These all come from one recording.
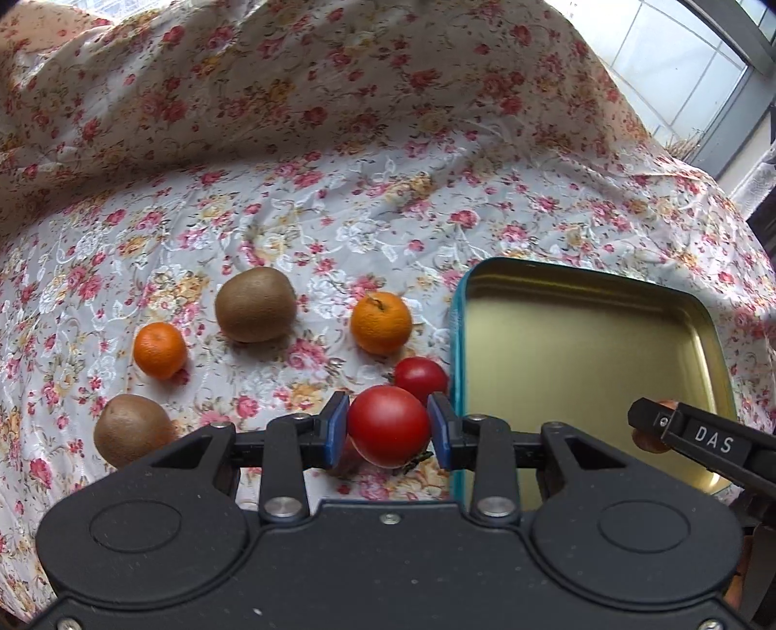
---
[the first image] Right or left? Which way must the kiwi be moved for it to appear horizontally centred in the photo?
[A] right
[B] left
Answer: [A]
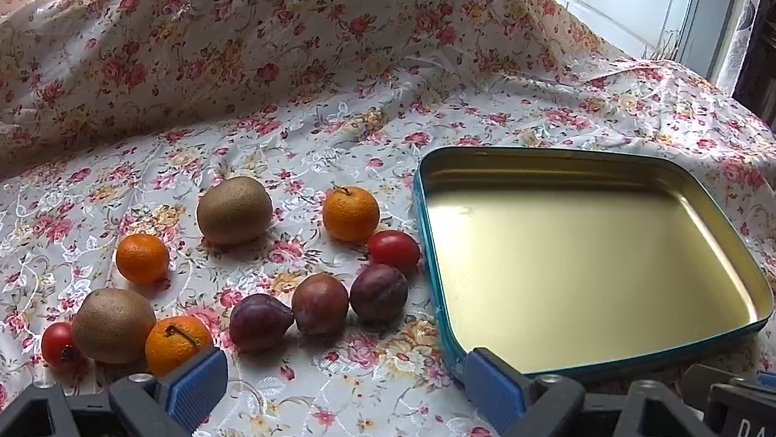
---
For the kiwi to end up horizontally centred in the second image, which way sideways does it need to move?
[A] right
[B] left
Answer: [A]
